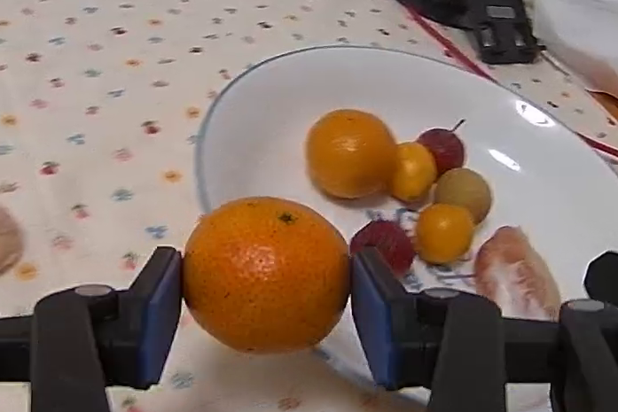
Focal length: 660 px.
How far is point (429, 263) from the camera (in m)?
0.260
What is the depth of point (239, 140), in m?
0.262
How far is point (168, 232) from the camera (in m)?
0.251
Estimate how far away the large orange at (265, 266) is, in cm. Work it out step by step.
Actual span ~ 3.6 cm
Edge pixels: (265, 198), (265, 352)
Span in pixels = 352 - 198 = 154 px
Depth = focal length * actual span / span in pixels = 660 * 3.6 / 154 = 15.4 cm
